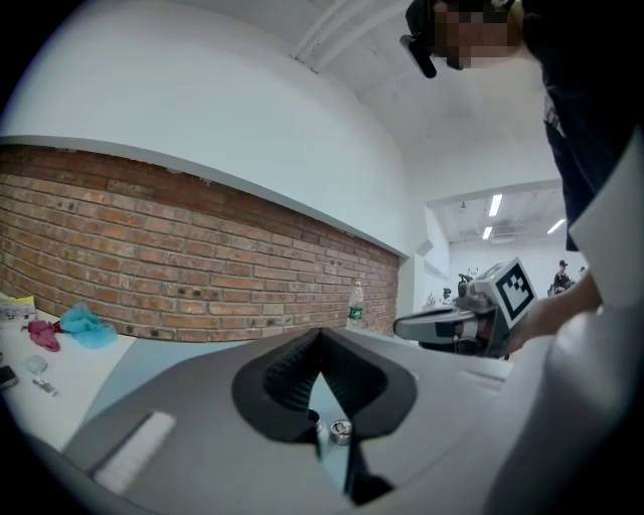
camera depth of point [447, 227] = 3.898 m
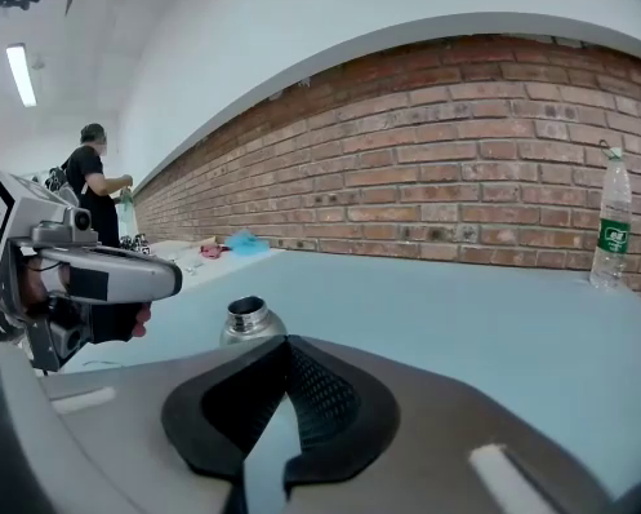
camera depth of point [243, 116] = 0.759 m
